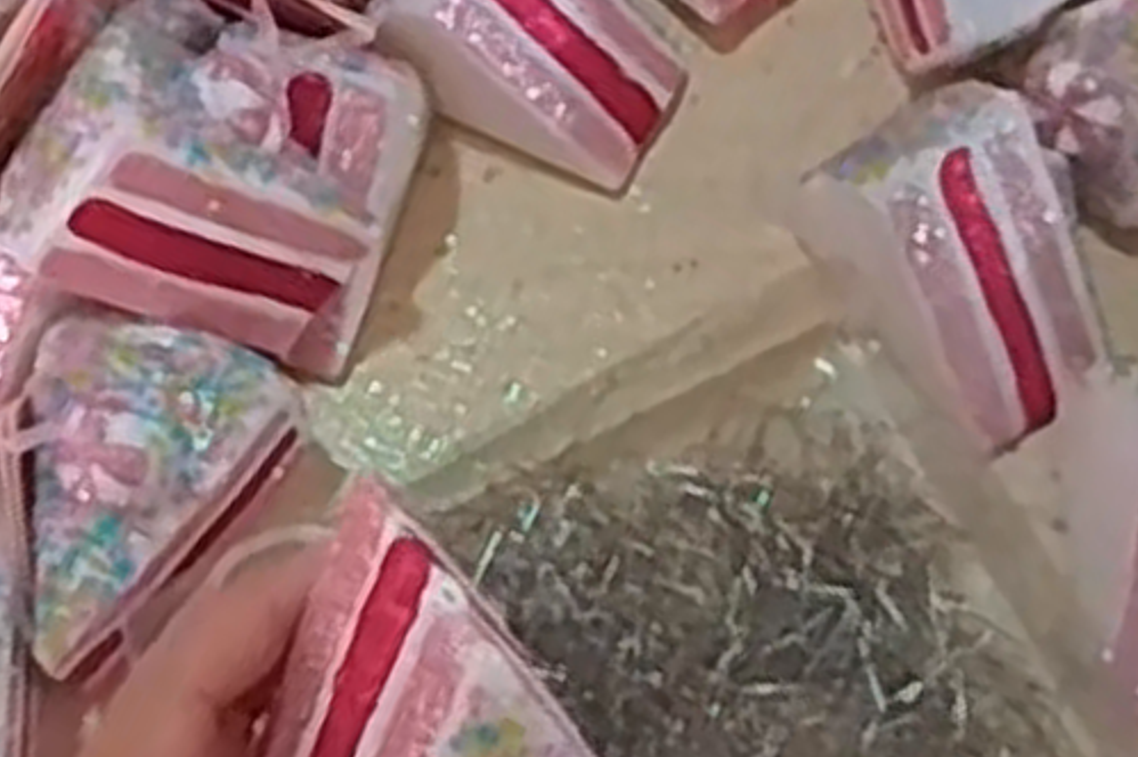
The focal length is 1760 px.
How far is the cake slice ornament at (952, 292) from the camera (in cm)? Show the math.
Edge pixels: (829, 161), (1056, 420)
True size ≈ 9.1 cm
Size in the image = √((1056 − 829)² + (420 − 161)²) = 344 px
Depth = focal length × true size ÷ size in the image = 1760 × 9.1 ÷ 344 = 46.6 cm
